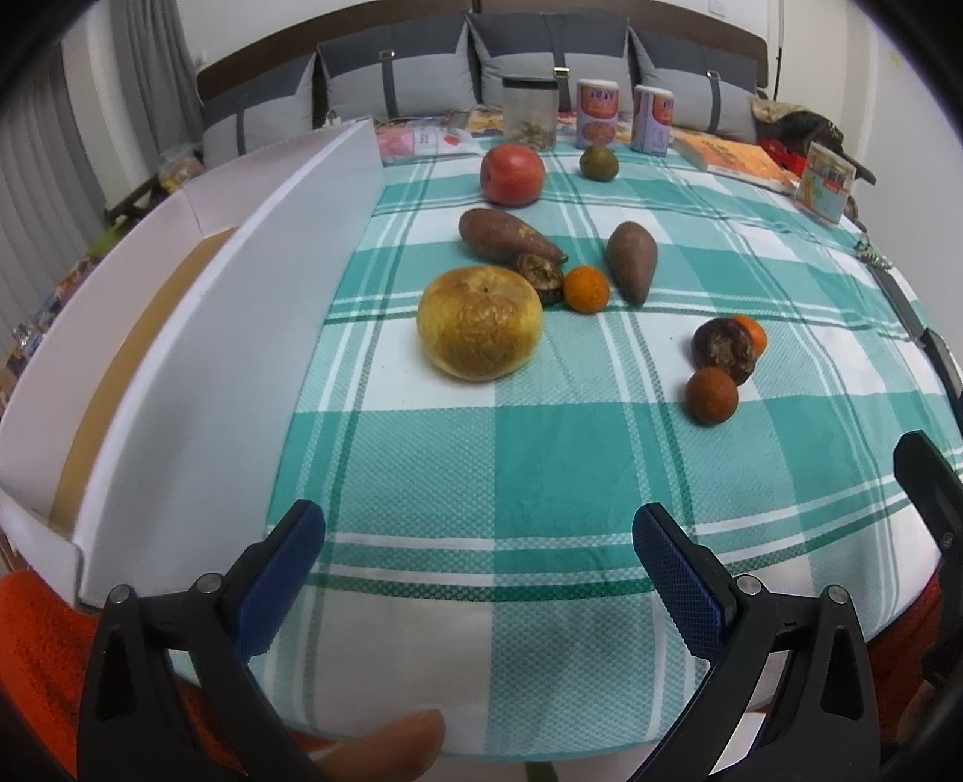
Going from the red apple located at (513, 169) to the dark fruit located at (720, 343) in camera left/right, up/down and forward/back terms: 0.111 m to the right, 0.182 m down and 0.116 m back.
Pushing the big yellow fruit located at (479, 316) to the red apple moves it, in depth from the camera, farther
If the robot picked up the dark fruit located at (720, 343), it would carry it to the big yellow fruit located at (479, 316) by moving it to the left in the frame.
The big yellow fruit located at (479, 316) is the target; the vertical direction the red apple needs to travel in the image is down.
